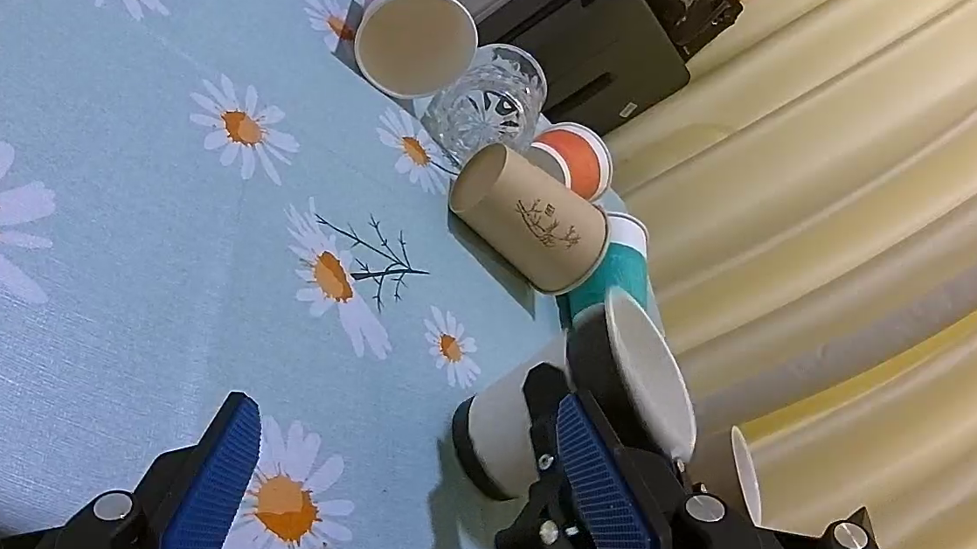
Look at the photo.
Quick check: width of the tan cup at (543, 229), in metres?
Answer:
From the image, the width of the tan cup at (543, 229) is estimated at 0.057 metres.
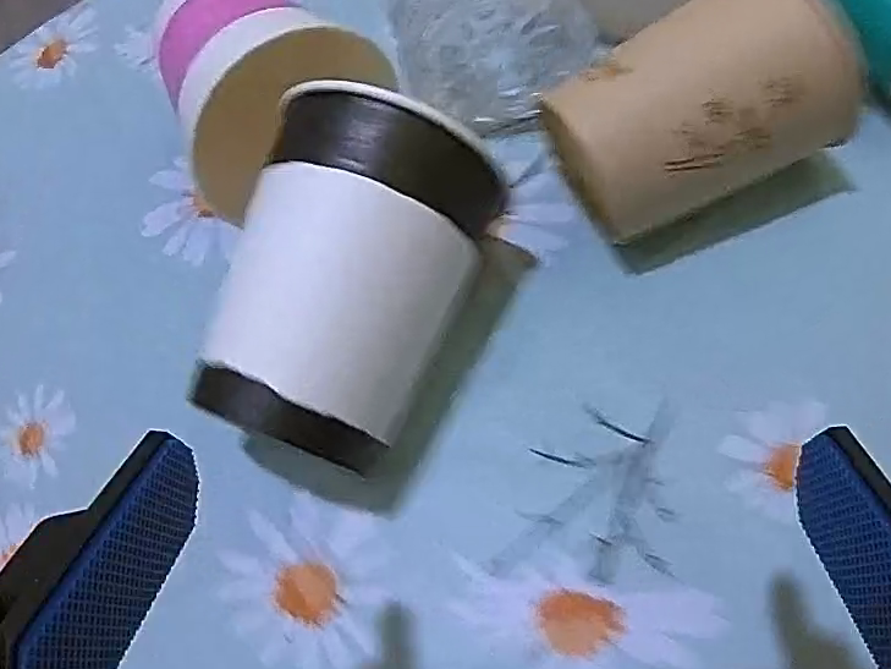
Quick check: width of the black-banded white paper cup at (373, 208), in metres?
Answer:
From the image, the width of the black-banded white paper cup at (373, 208) is estimated at 0.062 metres.
